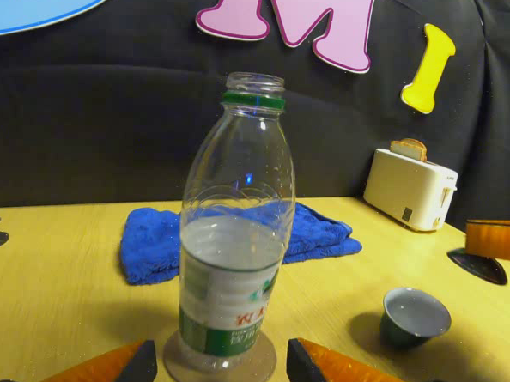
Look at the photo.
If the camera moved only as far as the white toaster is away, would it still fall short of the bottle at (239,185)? no
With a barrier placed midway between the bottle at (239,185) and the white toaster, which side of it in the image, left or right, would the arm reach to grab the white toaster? right
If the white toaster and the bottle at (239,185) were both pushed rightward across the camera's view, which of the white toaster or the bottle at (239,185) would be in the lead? the white toaster
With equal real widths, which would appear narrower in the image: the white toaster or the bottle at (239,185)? the white toaster
